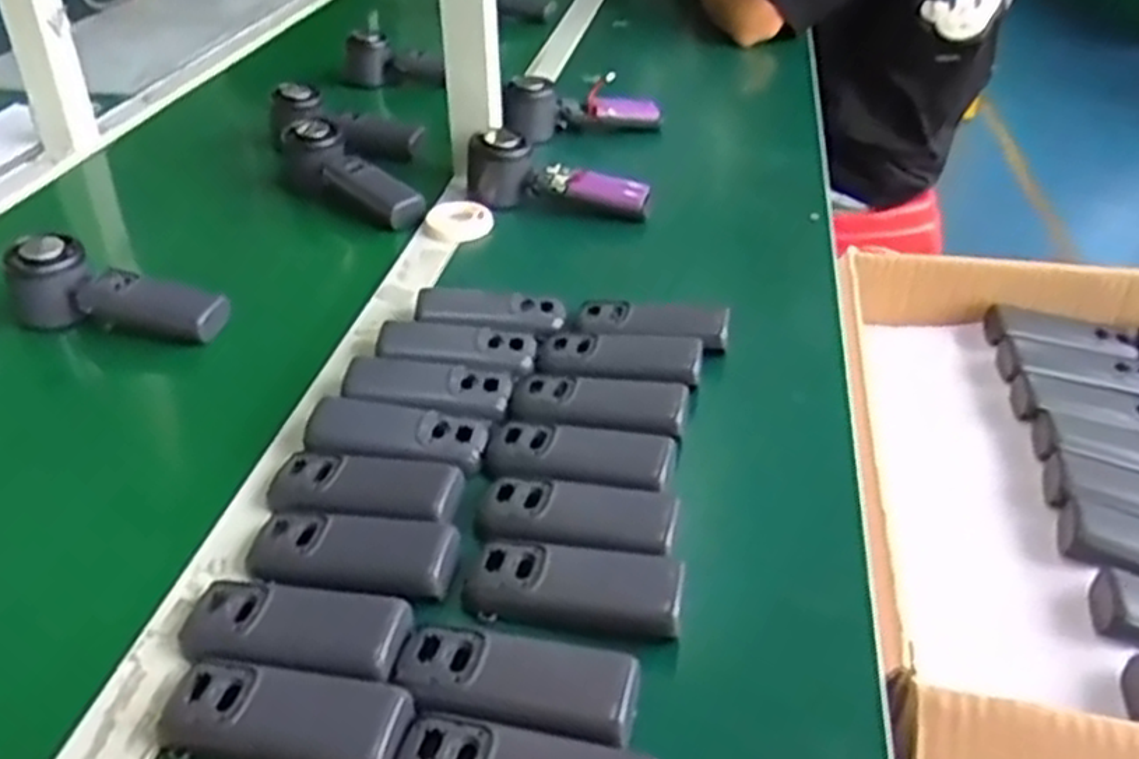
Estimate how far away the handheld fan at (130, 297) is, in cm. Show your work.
Endpoints: (5, 281), (230, 302)
True span: about 16.3 cm
Span in pixels = sqrt((230 - 5)^2 + (302 - 281)^2) = 226 px
Focal length: about 950 px
Depth = focal length * true span / span in pixels = 950 * 16.3 / 226 = 68.5 cm
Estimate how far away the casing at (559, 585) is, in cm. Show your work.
Endpoints: (465, 579), (681, 601)
True span: about 10.5 cm
Span in pixels = sqrt((681 - 465)^2 + (601 - 579)^2) = 217 px
Depth = focal length * true span / span in pixels = 950 * 10.5 / 217 = 46.0 cm
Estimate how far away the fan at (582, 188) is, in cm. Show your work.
Endpoints: (467, 171), (649, 185)
True span: about 15.9 cm
Span in pixels = sqrt((649 - 467)^2 + (185 - 171)^2) = 183 px
Depth = focal length * true span / span in pixels = 950 * 15.9 / 183 = 82.5 cm
